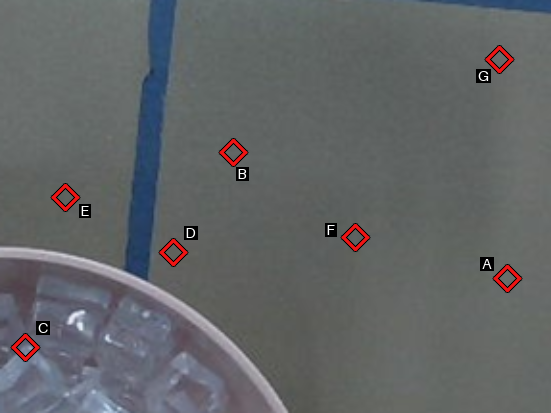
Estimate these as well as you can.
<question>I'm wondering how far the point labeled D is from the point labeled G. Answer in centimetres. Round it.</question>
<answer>15</answer>
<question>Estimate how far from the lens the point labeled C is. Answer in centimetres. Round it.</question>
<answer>31</answer>
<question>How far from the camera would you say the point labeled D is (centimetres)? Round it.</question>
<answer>38</answer>
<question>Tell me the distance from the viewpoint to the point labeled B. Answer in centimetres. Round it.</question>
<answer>38</answer>
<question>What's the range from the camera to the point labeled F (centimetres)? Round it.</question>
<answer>38</answer>
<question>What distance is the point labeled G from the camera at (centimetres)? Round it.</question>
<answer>39</answer>
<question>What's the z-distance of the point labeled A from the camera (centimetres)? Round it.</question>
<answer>39</answer>
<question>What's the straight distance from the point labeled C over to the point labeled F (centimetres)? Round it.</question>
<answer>14</answer>
